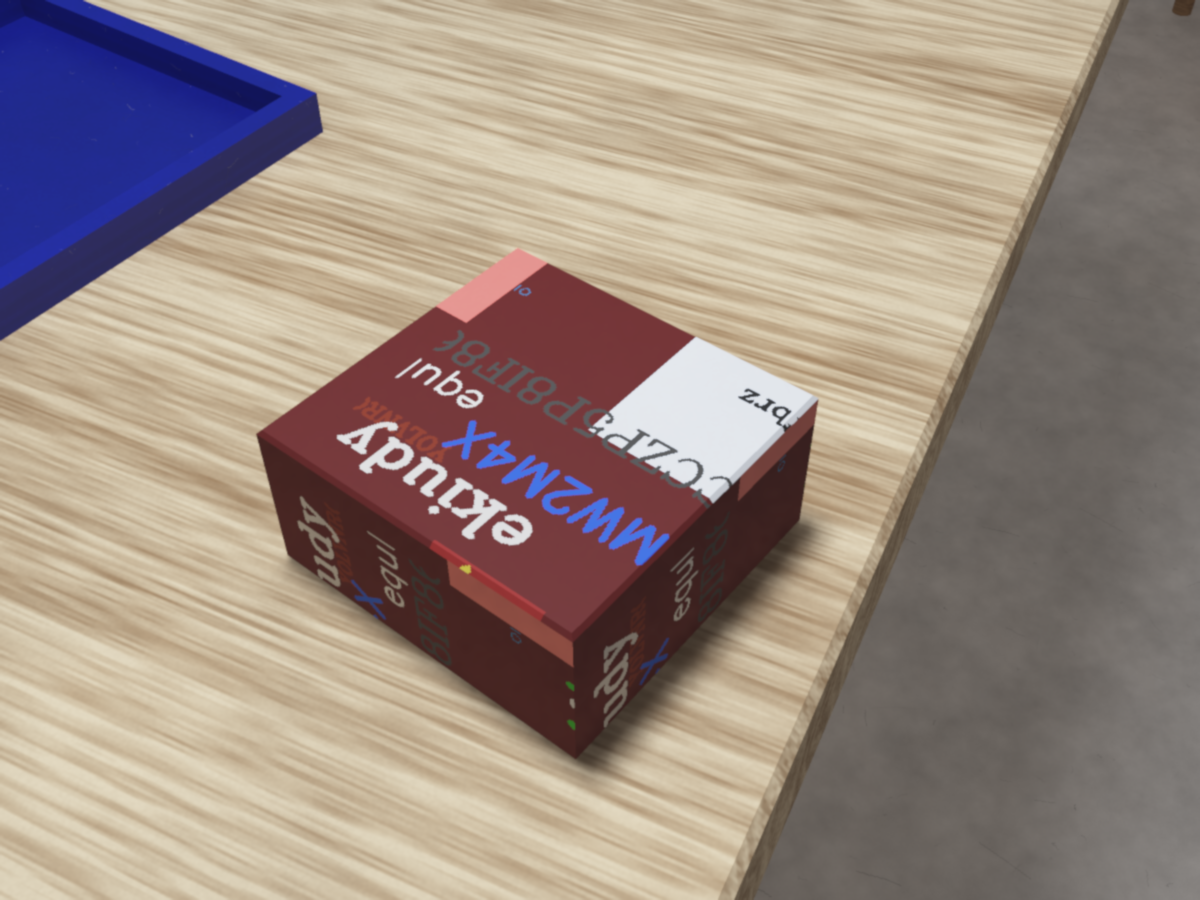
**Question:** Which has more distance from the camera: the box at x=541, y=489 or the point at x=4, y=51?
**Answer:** Of the pair the point at x=4, y=51 and the box at x=541, y=489, the one farther out is the point at x=4, y=51.

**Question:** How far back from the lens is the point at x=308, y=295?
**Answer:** The camera is separated from the point at x=308, y=295 by 29.8 cm.

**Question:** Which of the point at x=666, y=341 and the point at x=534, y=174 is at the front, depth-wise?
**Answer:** Out of the point at x=666, y=341 and the point at x=534, y=174, closest to the camera is the point at x=666, y=341.

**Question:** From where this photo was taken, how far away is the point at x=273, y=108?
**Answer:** In camera coordinates, the point at x=273, y=108 has a depth of 33.3 cm.

